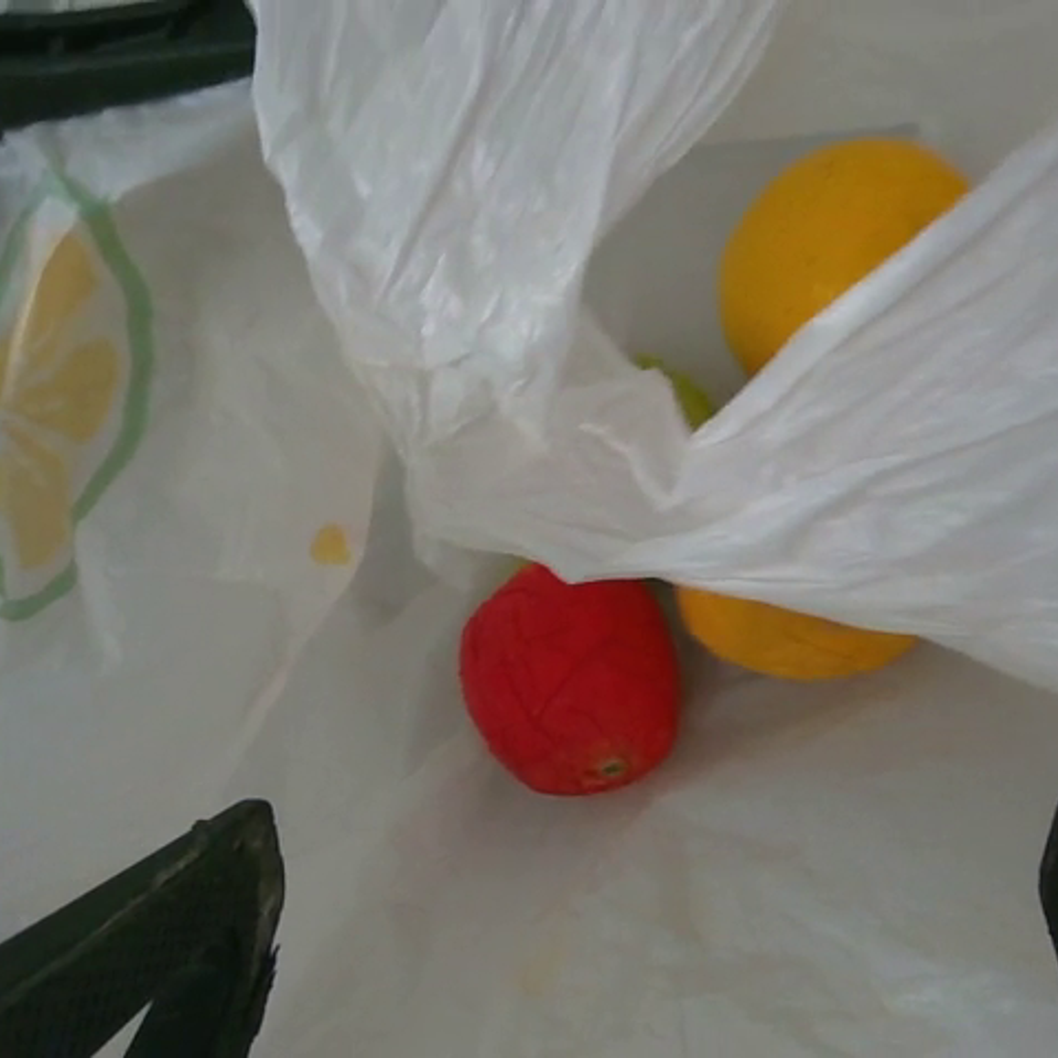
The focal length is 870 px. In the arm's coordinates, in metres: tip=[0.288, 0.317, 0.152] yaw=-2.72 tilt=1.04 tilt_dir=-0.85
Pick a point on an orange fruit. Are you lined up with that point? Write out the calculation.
Orange fruit: pixel (854, 199)
Going straight down, the gripper lands at: (927, 935)
Offset right in the picture: about 0.022 m (as if seen from straight overhead; perspective puts the point's pixel left of the landing spot)
Offset up in the picture: about 0.168 m
Picture right, in the arm's axes = (cos(yaw), sin(yaw)) = (cos(-2.72), sin(-2.72)) = (-0.912, -0.409)
Picture up, in the arm's axes = (-sin(yaw), cos(yaw)) = (0.409, -0.912)
Move = offset right * picture right + offset up * picture up = 0.022 * (-0.912, -0.409) + 0.168 * (0.409, -0.912) = (0.049, -0.162) m
Goal = tip + move = (0.288, 0.317) + (0.049, -0.162) = (0.337, 0.155) m
Length of the move = sqrt(0.049^2 + (-0.162)^2) = 0.169 m
Lined up (within 0.02 m)? 0.169 >= 0.02, so no
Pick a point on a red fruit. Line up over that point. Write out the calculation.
Red fruit: pixel (571, 677)
Going straight down, the gripper lands at: (927, 935)
Offset right in the picture: about -0.074 m
Offset up in the picture: about 0.062 m
Picture right, in the arm's axes = (cos(yaw), sin(yaw)) = (cos(-2.72), sin(-2.72)) = (-0.912, -0.409)
Picture up, in the arm's axes = (-sin(yaw), cos(yaw)) = (0.409, -0.912)
Move = offset right * picture right + offset up * picture up = -0.074 * (-0.912, -0.409) + 0.062 * (0.409, -0.912) = (0.093, -0.026) m
Goal = tip + move = (0.288, 0.317) + (0.093, -0.026) = (0.381, 0.291) m
Length of the move = sqrt(0.093^2 + (-0.026)^2) = 0.097 m
Lined up already (within 0.02 m)? 0.097 >= 0.02, so no
